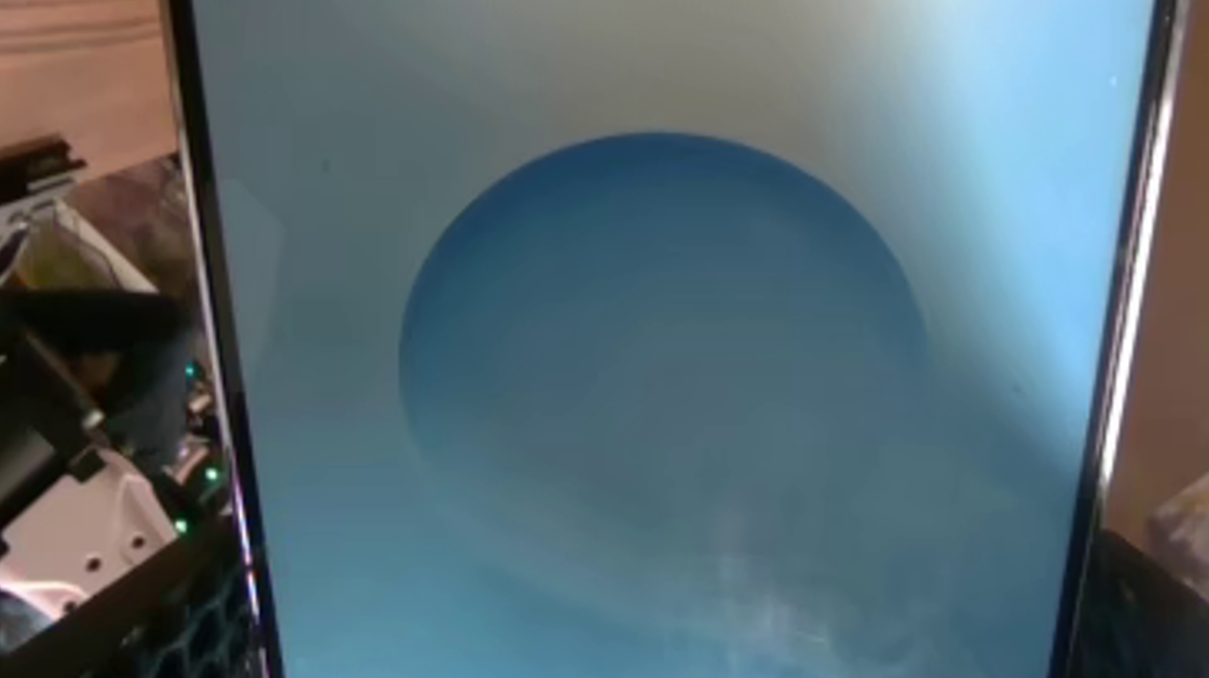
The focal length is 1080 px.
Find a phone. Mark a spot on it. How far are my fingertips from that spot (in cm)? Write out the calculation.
Where the fingertips would meet: at (655, 578), depth ≈ 9.5 cm
Phone: at (675, 31), depth ≈ 7.8 cm
Forward = object depth - fingertip depth = 7.8 - 9.5 = -1.7 cm
Right of the fingertips ≈ 0.2 cm
Down from the fingertips ≈ -4.6 cm
Total distance = √(forward² + right² + down²) = √((-1.7)² + 0.2² + (-4.6)²) = 4.9 cm
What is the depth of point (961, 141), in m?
0.079
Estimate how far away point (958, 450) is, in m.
0.087
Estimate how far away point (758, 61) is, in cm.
7.8
